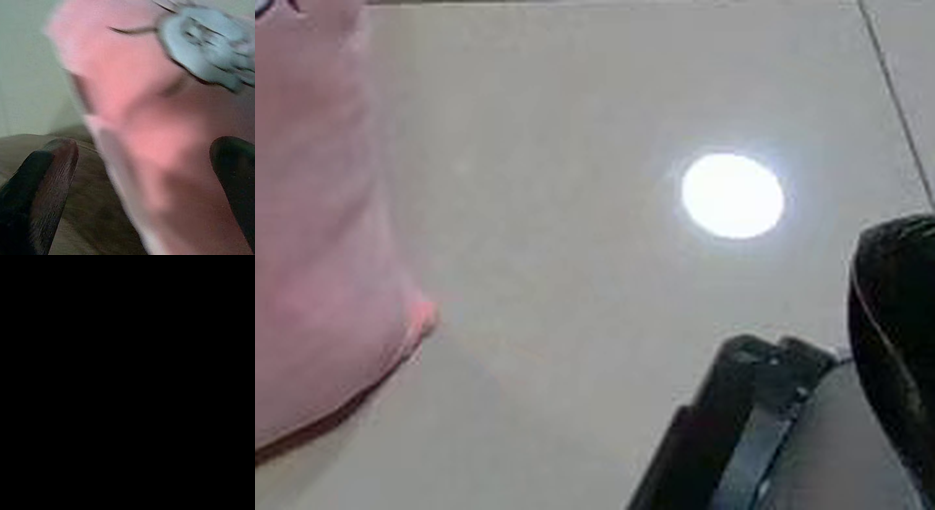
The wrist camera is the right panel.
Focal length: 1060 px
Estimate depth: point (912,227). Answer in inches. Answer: 4.0 in
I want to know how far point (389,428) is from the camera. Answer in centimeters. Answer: 54.4 cm
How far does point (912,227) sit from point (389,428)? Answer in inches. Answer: 18.6 in
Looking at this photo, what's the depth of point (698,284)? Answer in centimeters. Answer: 61.1 cm
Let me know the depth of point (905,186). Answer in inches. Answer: 26.1 in
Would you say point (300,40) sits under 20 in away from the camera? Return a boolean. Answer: True
